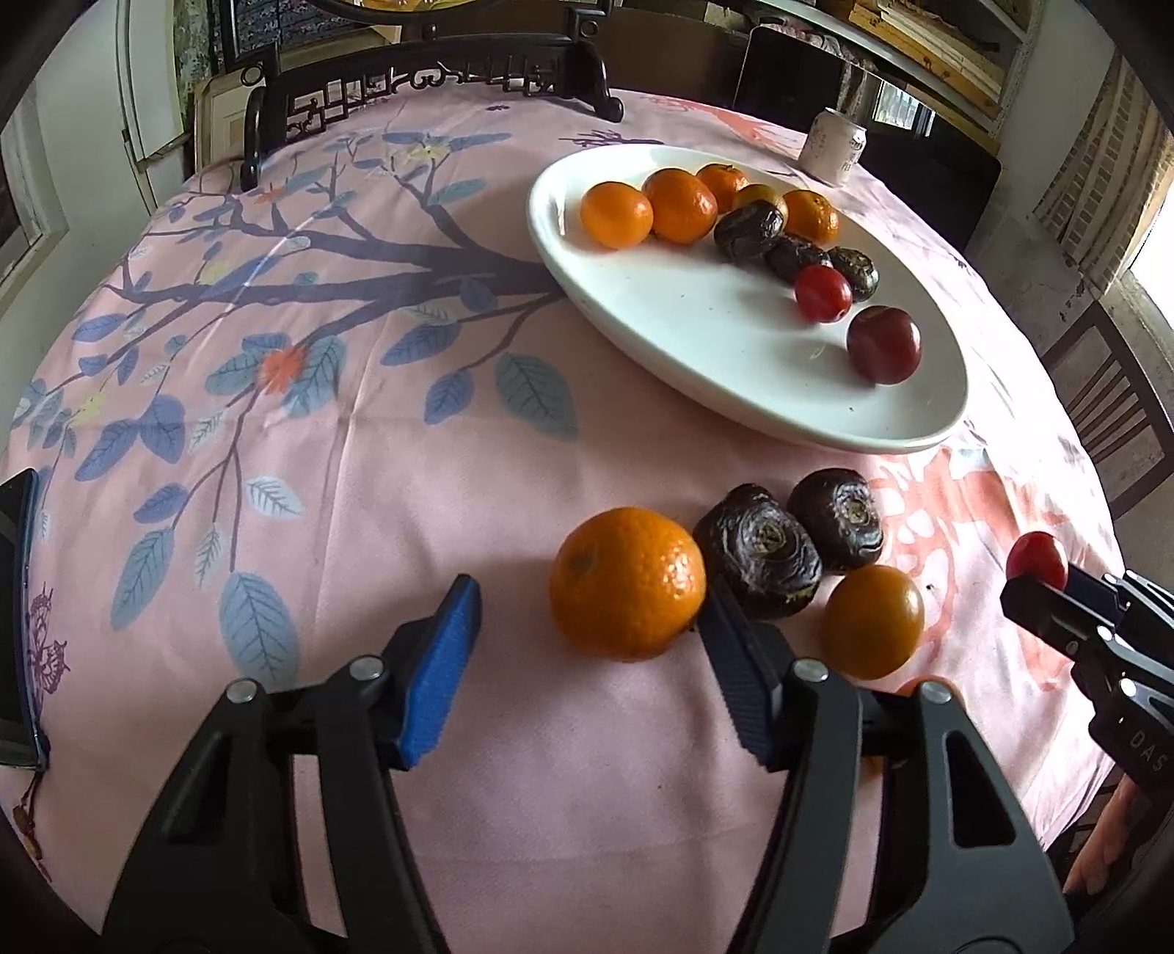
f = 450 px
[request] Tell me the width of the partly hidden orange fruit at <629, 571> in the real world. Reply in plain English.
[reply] About 0.037 m, judging by the image.
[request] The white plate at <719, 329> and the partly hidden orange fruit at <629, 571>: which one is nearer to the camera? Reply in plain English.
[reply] The partly hidden orange fruit, it seems.
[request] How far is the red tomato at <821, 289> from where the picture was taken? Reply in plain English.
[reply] The depth is 0.192 m.
